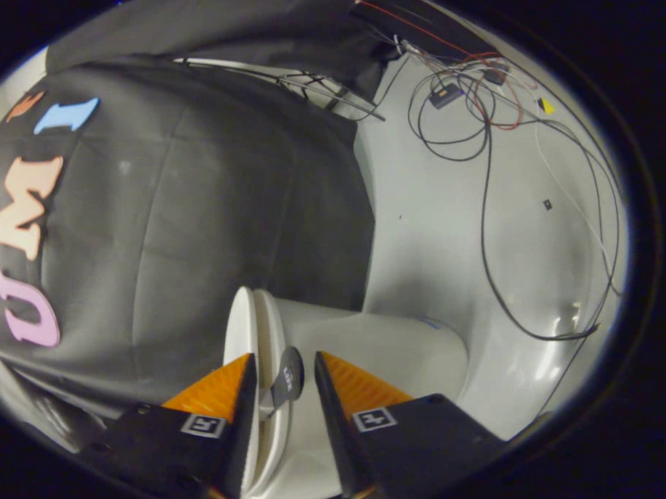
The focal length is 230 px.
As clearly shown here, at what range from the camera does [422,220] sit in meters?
0.492

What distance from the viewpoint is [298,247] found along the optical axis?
0.541 m

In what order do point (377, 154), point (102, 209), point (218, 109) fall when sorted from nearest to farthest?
1. point (102, 209)
2. point (218, 109)
3. point (377, 154)

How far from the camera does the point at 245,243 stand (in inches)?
19.34

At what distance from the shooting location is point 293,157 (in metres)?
0.548

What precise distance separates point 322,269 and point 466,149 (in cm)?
45.6

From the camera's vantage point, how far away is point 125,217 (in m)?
0.380

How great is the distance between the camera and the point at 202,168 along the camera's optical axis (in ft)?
1.470

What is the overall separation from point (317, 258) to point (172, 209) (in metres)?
0.366

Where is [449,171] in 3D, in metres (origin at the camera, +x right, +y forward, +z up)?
(0.253, 0.422, 0.183)

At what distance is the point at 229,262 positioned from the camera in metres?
0.477

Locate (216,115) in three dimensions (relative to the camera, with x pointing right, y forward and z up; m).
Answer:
(-0.284, 0.460, 0.413)

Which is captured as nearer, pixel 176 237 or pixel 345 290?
pixel 176 237

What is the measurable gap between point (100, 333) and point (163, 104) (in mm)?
772

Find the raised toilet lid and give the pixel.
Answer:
(252,327)

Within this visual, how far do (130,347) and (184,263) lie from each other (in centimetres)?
32.8

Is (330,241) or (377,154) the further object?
(377,154)

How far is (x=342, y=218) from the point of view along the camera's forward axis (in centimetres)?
59.2
